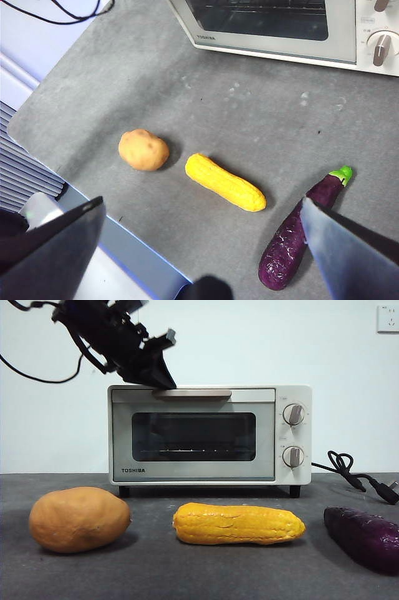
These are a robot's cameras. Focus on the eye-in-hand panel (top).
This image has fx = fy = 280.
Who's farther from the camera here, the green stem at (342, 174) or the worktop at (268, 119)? the worktop
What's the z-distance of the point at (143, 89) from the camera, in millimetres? 591 millimetres
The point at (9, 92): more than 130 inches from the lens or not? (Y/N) N
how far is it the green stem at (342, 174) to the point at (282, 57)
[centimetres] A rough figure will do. 20 centimetres
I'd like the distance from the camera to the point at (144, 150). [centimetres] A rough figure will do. 43 centimetres
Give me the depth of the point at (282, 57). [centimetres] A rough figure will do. 43 centimetres
